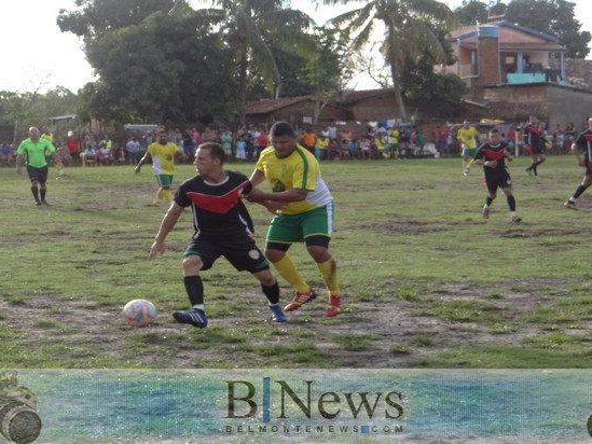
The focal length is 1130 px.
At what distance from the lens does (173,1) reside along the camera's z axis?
60.0m

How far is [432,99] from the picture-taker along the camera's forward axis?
59.7m

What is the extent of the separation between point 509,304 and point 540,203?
512 inches

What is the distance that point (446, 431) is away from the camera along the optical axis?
20.2 ft

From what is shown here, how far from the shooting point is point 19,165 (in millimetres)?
24695

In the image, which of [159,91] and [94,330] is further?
[159,91]

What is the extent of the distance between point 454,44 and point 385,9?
15.2 meters

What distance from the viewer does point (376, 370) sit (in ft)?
25.1

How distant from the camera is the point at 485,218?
19.7 meters

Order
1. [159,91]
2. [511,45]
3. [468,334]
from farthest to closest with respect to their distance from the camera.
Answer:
[511,45] > [159,91] > [468,334]

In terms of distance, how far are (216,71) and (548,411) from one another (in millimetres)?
45782

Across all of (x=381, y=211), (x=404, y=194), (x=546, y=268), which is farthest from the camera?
(x=404, y=194)

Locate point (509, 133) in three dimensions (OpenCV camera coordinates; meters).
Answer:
(9.86, -4.11, 52.06)

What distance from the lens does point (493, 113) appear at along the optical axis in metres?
61.4

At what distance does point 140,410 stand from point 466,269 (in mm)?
7117

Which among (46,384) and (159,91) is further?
(159,91)

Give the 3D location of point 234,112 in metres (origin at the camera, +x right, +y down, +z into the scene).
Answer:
(-2.99, -5.33, 55.05)

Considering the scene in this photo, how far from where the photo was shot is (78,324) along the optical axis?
9.66 meters

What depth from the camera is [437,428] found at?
622 cm

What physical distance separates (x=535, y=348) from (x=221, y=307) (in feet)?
10.5

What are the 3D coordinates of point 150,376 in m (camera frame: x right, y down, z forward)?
(-0.96, 1.02, 7.46)

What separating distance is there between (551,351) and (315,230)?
105 inches

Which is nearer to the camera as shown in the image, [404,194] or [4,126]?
[404,194]
